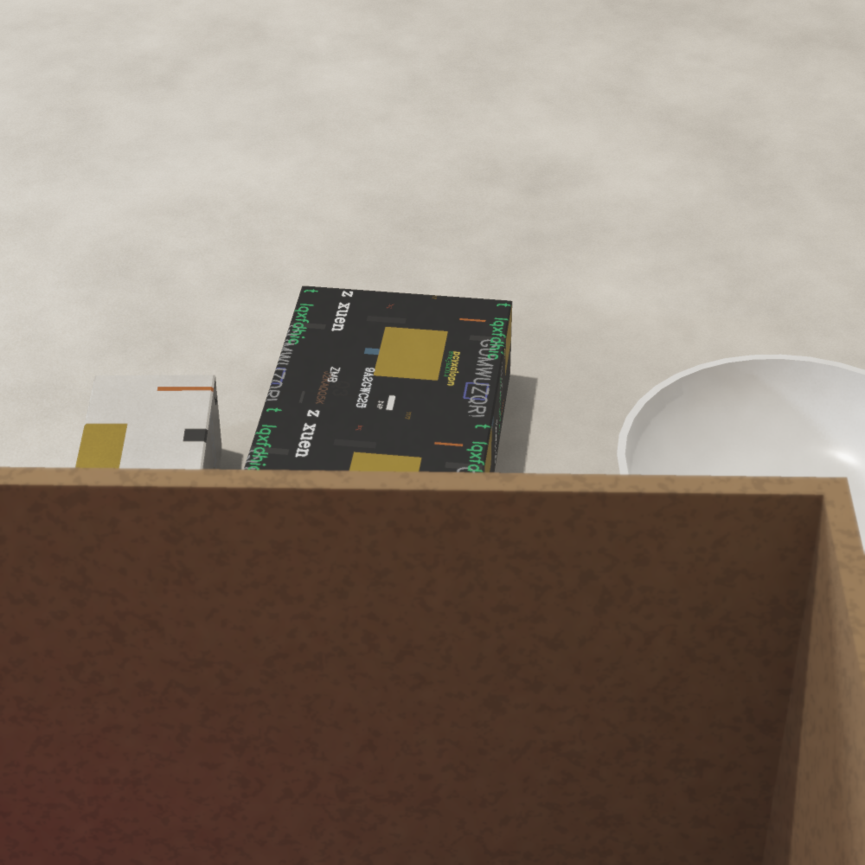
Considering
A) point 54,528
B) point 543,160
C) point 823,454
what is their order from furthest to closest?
point 543,160, point 823,454, point 54,528

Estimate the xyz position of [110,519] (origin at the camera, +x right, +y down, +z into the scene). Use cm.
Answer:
(-7.0, 1.9, 41.8)

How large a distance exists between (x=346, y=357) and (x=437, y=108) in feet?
0.885

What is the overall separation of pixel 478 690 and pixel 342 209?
19.26 inches

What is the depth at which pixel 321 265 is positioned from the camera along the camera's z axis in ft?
2.854

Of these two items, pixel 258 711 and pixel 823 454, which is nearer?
pixel 258 711

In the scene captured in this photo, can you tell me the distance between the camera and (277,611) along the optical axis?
0.435 m

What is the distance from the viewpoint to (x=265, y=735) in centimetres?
46.1

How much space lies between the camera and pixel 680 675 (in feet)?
1.460

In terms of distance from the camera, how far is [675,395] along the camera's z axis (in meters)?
0.750

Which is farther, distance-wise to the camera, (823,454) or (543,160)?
(543,160)

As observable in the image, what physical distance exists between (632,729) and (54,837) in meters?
0.150

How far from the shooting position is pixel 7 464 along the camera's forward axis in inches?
29.97

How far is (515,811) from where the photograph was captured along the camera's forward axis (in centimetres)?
47.6

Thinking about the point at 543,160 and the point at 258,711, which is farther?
the point at 543,160

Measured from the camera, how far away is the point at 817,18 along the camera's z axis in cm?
105.8

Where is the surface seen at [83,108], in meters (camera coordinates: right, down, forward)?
(-0.179, -0.166, 0.982)

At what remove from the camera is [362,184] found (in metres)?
0.924

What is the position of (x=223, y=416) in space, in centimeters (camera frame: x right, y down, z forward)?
(-8.5, -0.7, 78.5)

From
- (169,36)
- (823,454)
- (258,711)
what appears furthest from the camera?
(169,36)

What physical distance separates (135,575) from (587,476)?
0.103 m

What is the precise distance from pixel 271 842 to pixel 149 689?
0.200 feet

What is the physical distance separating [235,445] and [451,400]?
0.096 m
